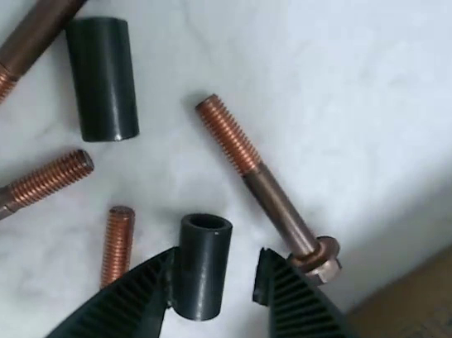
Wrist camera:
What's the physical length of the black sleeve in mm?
37 mm.
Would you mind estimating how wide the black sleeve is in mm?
17 mm.
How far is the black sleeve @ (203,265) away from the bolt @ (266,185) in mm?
33 mm.
